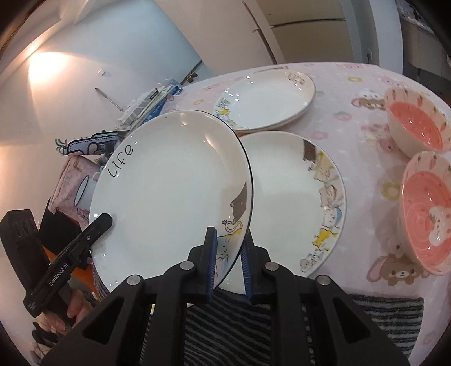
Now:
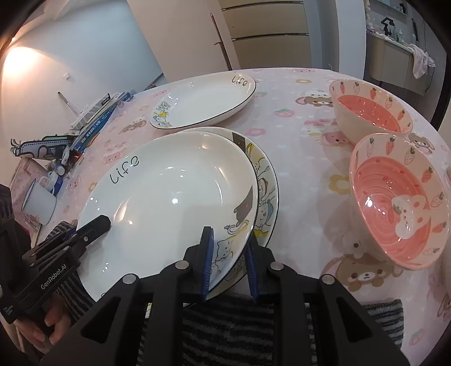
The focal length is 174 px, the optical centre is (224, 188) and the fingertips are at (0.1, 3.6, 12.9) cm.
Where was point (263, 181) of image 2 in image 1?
[332, 187]
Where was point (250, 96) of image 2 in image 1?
[312, 97]
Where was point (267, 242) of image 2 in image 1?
[336, 241]
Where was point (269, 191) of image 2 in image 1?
[338, 197]
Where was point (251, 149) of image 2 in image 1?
[321, 157]
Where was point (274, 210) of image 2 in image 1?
[342, 214]
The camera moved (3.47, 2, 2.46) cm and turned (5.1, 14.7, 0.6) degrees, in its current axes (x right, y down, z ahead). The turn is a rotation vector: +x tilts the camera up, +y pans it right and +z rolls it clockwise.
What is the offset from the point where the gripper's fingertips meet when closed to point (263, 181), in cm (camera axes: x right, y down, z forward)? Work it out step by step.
Same point in image 1: (332, 187)
Lens distortion: significant, but it mostly cancels in the depth
Without the rotation = (332, 187) rotated by (-5.1, -14.7, -0.6) degrees = (278, 201)
Shift in y = 201 − 181 = 20 px
Pixels from centre = 201 − 188 = 13 px
Depth = (focal length × move down − pixels from centre × move ahead) / shift = (174 × 2 − 13 × 2.46) / 20 = (348 − 31.98) / 20 = 316.02 / 20 = 15.8 cm
Right of the camera = (x − centre x) × depth / focal length = (263 − 224) × 15.8 / 174 = 3.5 cm
Down from the camera = (y − centre y) × depth / focal length = (181 − 188) × 15.8 / 174 = -0.6 cm
Offset = (right, down, depth) − fingertips = (3.5, -0.6, 15.8) − (0.1, 3.6, 12.9) = (3.4, -4.2, 2.9) cm
Is that point where the fingertips would close? no
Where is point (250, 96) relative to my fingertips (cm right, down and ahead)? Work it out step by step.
Same point in image 1: (312, 97)
Lens distortion: too large to triangulate
Depth ≈ 23.3 cm
Right of the camera ≈ 3.9 cm
Down from the camera ≈ -13.9 cm
Offset = (right, down, depth) − fingertips = (3.9, -13.9, 23.3) − (0.1, 3.6, 12.9) = (3.8, -17.5, 10.4) cm
Is that point where the fingertips would close? no
